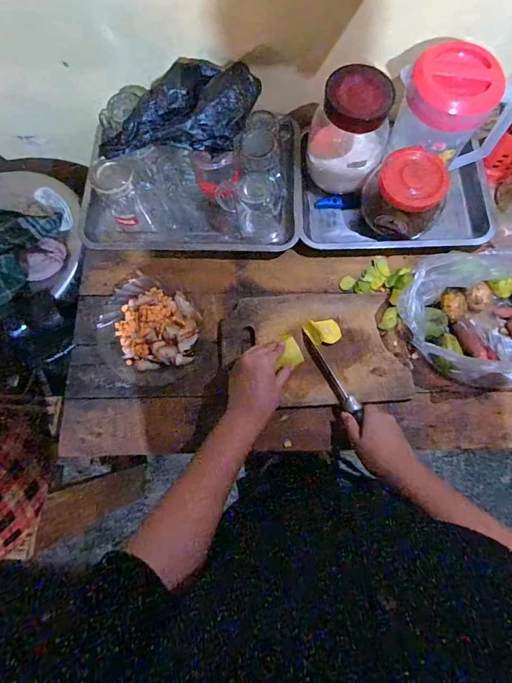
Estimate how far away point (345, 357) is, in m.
0.651
